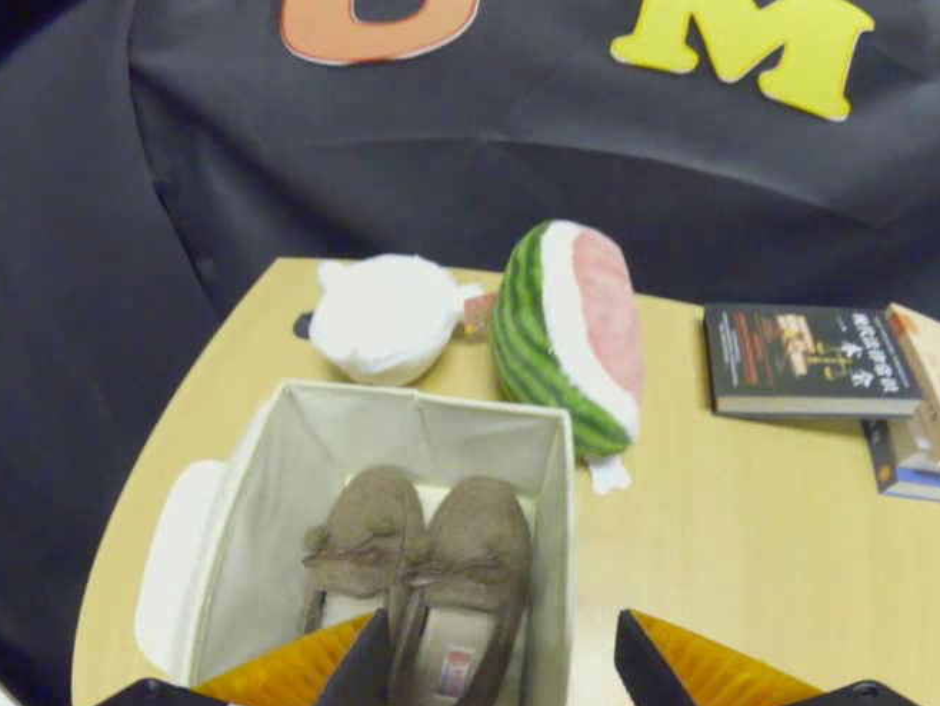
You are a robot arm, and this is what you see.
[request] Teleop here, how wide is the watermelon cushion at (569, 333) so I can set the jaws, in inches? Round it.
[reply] 5 inches
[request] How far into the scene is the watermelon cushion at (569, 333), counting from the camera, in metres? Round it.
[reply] 0.38 metres
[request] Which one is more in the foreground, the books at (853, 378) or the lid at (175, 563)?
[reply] the lid
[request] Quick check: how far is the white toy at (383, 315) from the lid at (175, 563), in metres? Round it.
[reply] 0.35 metres
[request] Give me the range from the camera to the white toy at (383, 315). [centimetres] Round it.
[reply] 42 centimetres
